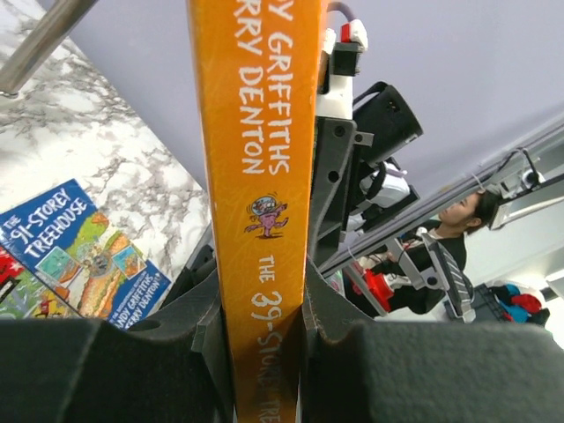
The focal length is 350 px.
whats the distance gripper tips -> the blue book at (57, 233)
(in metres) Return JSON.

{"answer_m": 0.371}

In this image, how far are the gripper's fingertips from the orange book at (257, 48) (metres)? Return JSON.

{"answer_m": 0.103}

